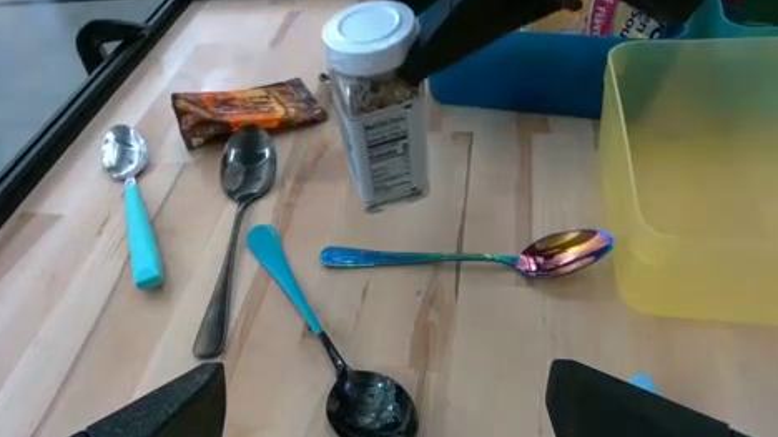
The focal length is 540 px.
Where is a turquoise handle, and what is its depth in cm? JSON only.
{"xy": [261, 240], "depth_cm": 37.1}
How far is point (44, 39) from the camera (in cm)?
295.5
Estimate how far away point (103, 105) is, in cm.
53.2
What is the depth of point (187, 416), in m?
0.09
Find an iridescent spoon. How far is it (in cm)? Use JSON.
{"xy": [572, 250], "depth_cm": 31.2}
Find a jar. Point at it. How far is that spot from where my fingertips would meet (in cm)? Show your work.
Where the fingertips would meet: at (389, 383), depth ≈ 11.0 cm
Jar: at (373, 32), depth ≈ 24.9 cm
Forward = object depth − fingertip depth = 24.9 − 11.0 = 13.9 cm
Right of the fingertips ≈ 0.6 cm
Down from the fingertips ≈ -13.8 cm
Total distance = √(forward² + right² + down²) = √(13.9² + 0.6² + (-13.8)²) = 19.6 cm
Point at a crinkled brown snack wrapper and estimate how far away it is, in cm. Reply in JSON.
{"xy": [276, 107], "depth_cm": 47.0}
